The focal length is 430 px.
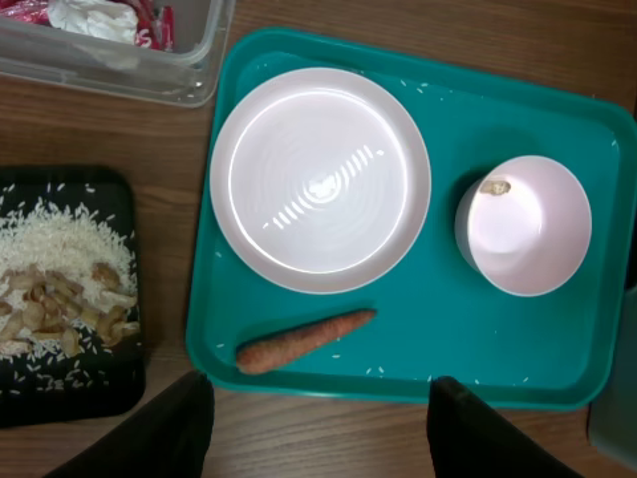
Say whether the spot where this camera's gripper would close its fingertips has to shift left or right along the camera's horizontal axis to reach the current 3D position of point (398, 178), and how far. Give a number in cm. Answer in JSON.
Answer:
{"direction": "right", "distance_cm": 7.1}

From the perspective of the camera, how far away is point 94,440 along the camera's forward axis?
35.6 centimetres

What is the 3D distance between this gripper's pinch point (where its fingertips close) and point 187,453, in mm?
29

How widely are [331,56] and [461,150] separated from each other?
14.6 cm

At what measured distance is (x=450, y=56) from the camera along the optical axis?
39.5 centimetres

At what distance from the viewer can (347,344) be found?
390mm

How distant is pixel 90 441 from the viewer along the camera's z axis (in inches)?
14.00

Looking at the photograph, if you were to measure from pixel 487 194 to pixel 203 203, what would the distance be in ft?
0.844

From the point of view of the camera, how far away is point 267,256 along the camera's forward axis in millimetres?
367

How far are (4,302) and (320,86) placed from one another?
0.302 metres

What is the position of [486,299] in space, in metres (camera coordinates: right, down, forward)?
(0.162, 0.058, 0.413)

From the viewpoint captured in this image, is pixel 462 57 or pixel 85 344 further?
pixel 462 57

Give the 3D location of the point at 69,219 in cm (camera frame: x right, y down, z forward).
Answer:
(-19.6, -1.5, 33.9)

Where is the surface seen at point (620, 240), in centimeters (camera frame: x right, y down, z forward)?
(30.4, 0.2, 42.7)

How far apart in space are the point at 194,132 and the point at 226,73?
5.4 cm

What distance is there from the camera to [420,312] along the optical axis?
0.401 m

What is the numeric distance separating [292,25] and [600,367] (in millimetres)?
443

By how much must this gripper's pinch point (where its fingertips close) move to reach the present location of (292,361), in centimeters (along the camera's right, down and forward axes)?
(-2.3, 7.4, 28.6)

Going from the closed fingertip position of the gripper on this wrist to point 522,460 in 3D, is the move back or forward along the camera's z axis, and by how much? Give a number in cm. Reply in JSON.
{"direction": "back", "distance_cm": 3.7}

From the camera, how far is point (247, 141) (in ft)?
1.164

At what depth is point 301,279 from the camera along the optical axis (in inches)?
14.57

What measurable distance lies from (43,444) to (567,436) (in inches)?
19.45

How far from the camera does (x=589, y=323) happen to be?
17.14 inches

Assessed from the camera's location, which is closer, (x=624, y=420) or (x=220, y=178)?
(x=220, y=178)

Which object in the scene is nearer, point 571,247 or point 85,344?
point 85,344
